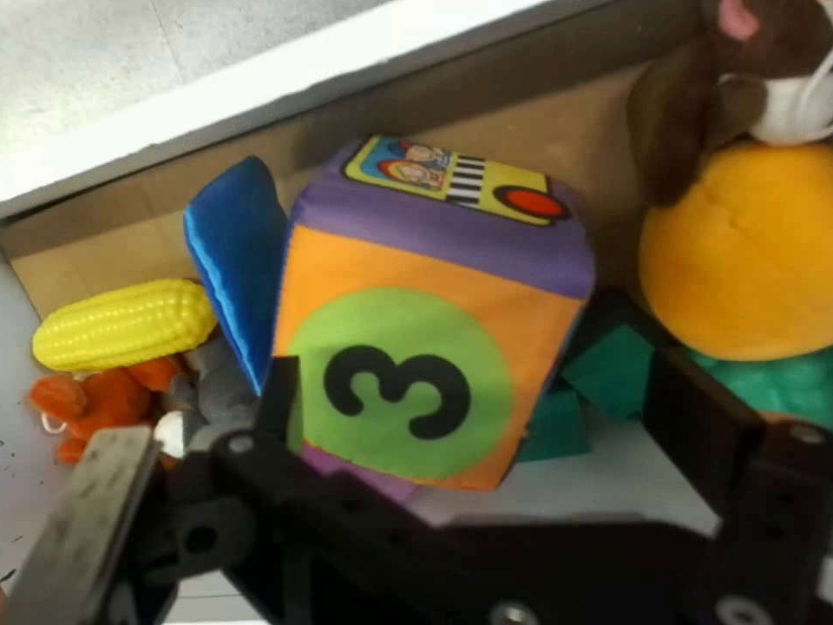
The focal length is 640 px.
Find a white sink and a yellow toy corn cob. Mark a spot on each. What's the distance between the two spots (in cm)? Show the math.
White sink: at (186, 122), depth ≈ 17.7 cm
Yellow toy corn cob: at (121, 325), depth ≈ 25.9 cm
Difference in the image plane ≈ 7.7 cm
Depth difference = 25.9 - 17.7 = 8.2 cm
Distance = sqrt(difference in the image plane^2 + depth difference^2) = sqrt(7.7^2 + 8.2^2) = 11.2 cm
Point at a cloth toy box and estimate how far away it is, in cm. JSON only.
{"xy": [420, 339], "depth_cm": 17.0}
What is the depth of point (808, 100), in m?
0.157
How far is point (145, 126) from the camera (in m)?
0.179
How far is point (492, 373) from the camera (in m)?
0.170
